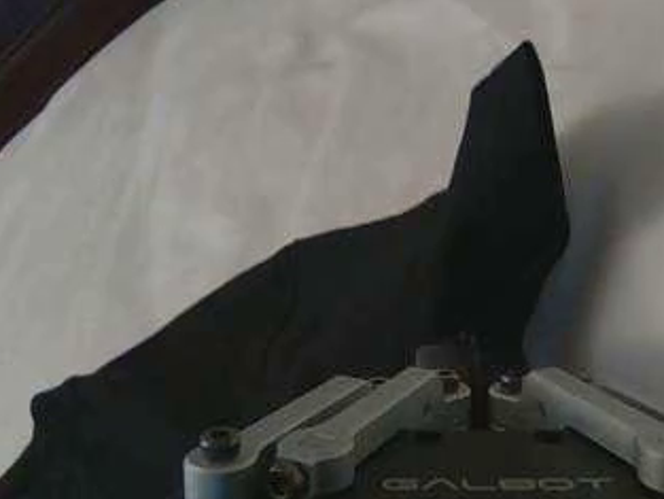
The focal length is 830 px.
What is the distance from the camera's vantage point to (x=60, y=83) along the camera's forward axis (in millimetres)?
2905

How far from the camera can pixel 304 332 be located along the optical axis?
0.37 m

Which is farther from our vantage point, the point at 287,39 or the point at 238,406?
the point at 287,39

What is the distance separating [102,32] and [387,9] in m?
2.53

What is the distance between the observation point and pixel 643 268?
24.5 centimetres

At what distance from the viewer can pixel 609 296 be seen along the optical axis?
0.25 meters

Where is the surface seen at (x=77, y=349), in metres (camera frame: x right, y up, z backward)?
(-0.156, -0.061, -0.545)

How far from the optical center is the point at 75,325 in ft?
1.88

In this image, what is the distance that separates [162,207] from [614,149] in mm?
383

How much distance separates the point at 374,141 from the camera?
44.8 centimetres

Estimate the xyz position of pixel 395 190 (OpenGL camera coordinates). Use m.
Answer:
(0.031, 0.029, -0.402)

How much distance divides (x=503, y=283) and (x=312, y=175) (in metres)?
0.22

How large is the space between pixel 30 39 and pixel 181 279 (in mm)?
2596

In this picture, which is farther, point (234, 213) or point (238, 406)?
point (234, 213)

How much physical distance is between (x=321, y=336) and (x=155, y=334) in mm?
130

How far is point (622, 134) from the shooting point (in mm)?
287

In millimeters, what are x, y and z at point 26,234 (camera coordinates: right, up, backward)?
(-292, 16, -841)

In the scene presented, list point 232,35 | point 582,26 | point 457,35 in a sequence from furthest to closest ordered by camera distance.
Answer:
point 232,35, point 457,35, point 582,26

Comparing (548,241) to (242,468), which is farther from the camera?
(548,241)

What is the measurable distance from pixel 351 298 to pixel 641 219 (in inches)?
5.58

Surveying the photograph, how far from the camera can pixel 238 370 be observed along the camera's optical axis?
391mm

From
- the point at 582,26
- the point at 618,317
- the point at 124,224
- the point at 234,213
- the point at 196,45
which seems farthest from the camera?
the point at 196,45

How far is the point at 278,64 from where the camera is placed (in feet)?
2.02
